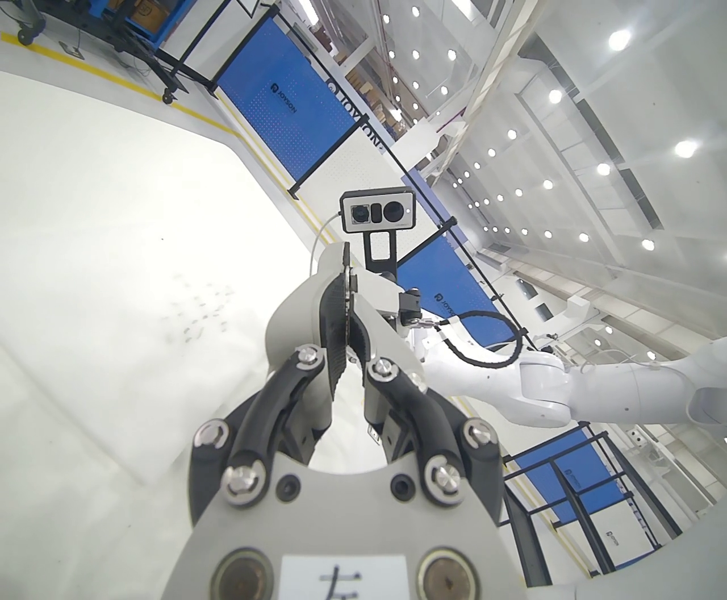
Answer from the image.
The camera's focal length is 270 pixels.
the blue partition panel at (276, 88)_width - 91.5 cm
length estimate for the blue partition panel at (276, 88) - 143.6 cm
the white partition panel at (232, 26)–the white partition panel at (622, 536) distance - 814.2 cm
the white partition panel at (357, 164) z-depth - 303.4 cm
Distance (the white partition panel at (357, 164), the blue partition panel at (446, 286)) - 172.2 cm
